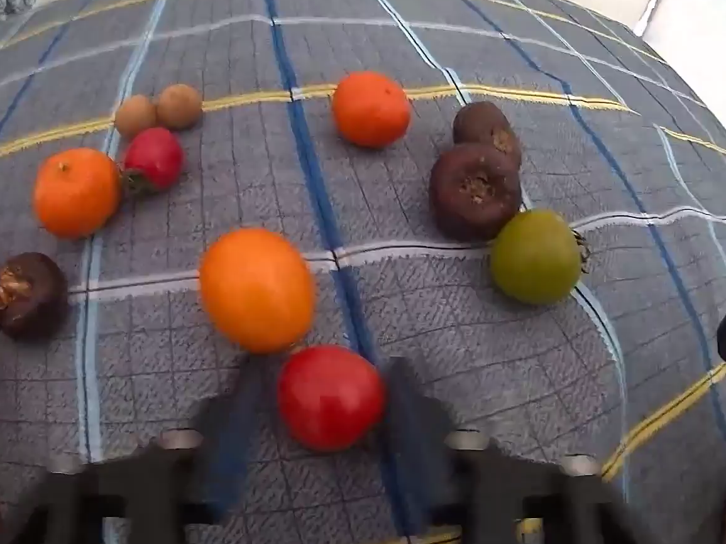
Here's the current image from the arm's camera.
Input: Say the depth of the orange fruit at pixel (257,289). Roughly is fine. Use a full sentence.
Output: The camera is separated from the orange fruit at pixel (257,289) by 4 inches.
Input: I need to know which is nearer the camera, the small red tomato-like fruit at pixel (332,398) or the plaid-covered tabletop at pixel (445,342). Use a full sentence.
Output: Checking the small red tomato-like fruit at pixel (332,398) against the plaid-covered tabletop at pixel (445,342), the one with less depth is the small red tomato-like fruit.
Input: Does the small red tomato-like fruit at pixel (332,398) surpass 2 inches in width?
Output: No.
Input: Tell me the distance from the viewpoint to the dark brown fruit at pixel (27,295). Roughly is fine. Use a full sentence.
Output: The camera sees the dark brown fruit at pixel (27,295) at a depth of 4 inches.
